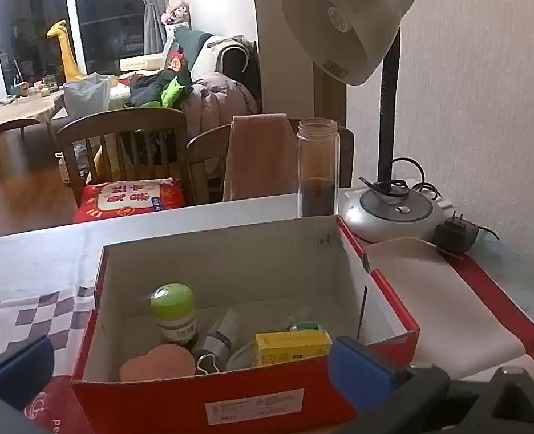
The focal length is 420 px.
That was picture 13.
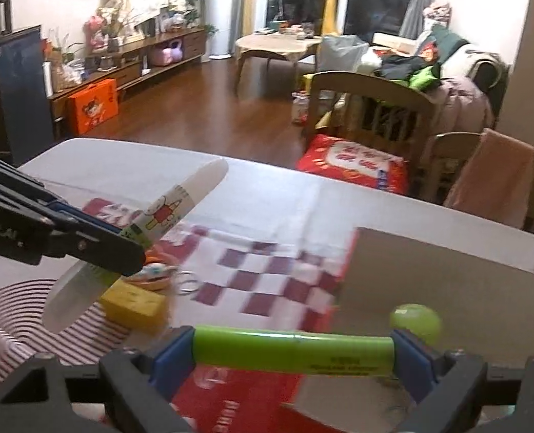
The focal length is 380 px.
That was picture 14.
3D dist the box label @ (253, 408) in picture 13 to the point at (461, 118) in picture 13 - 0.674 metres
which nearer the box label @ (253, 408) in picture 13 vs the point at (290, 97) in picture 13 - the box label @ (253, 408) in picture 13
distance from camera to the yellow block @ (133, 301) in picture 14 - 0.363 metres
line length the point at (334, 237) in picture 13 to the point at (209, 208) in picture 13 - 0.310 metres
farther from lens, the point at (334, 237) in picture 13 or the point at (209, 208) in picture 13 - the point at (209, 208) in picture 13
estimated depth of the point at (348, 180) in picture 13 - 1.148 metres
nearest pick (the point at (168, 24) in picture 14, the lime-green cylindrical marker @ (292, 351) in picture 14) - the lime-green cylindrical marker @ (292, 351) in picture 14
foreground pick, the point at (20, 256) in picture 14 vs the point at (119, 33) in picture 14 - the point at (20, 256) in picture 14
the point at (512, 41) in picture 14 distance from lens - 1.549 metres
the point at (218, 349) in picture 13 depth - 0.397 metres
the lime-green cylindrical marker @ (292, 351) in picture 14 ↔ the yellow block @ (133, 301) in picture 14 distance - 0.279 metres
